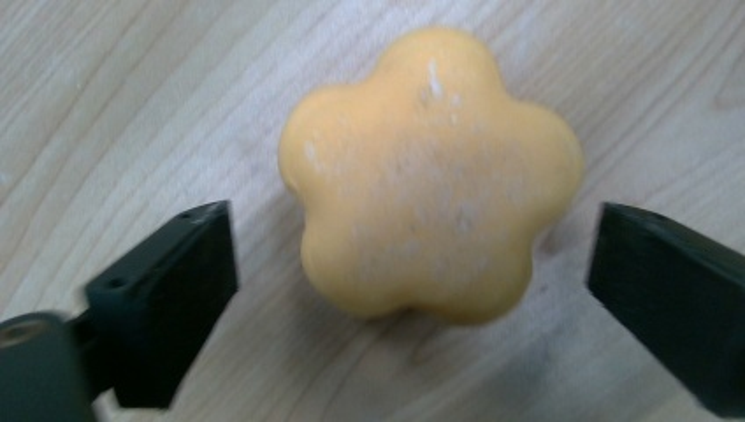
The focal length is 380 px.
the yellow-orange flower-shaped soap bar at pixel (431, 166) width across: 2.3in
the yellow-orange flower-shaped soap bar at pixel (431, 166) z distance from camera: 3.1in
